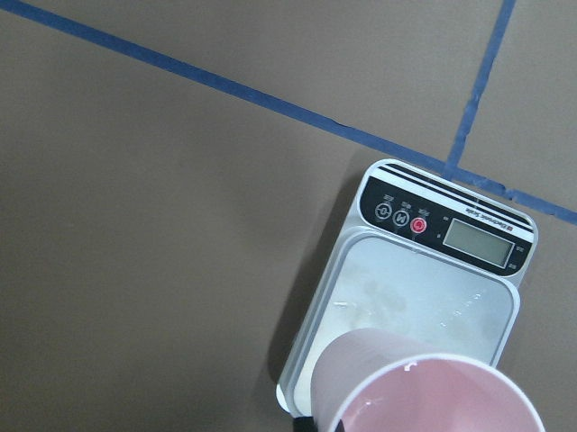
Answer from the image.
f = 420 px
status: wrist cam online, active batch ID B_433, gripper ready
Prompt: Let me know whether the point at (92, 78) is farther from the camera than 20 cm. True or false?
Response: true

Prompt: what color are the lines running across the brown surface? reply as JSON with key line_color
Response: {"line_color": "blue"}

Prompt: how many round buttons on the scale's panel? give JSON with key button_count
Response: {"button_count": 3}

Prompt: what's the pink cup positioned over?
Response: the electronic scale

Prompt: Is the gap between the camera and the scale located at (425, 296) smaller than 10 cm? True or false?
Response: false

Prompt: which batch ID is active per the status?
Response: The active batch ID is B_433.

